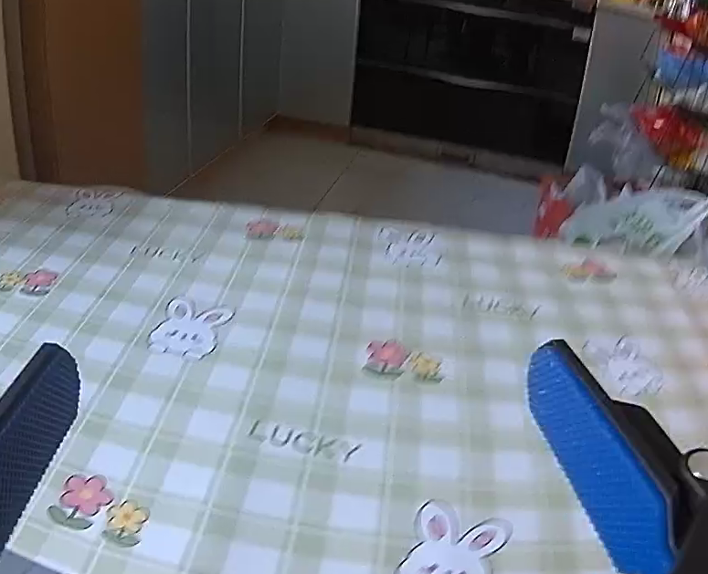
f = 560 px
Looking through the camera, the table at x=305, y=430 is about 19.0 inches away.
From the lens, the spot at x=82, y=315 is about 22.1 inches away.
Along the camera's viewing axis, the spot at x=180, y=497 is 15.9 inches out.
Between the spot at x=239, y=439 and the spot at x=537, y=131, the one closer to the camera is the spot at x=239, y=439.
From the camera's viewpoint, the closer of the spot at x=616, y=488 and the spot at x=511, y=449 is the spot at x=616, y=488.
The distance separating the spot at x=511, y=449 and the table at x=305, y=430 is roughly 7.2 inches.
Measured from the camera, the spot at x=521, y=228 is 73.4 inches away.
